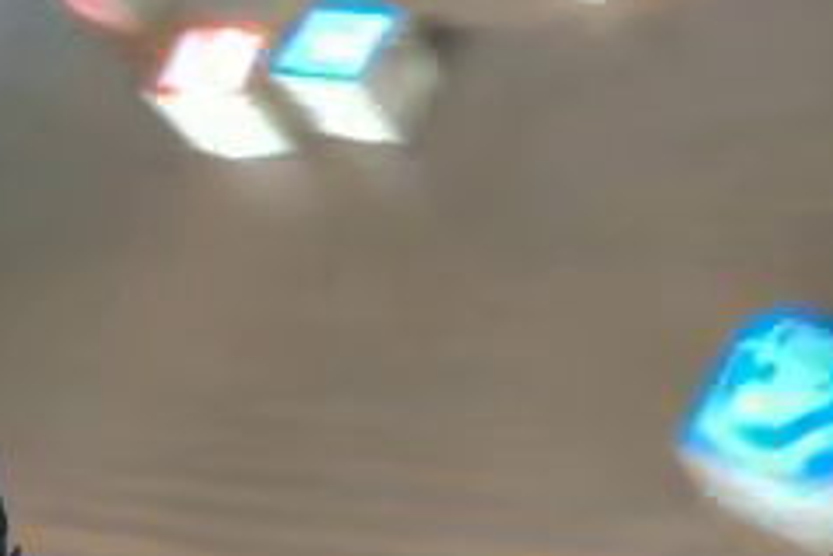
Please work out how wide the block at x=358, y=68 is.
1.8 inches
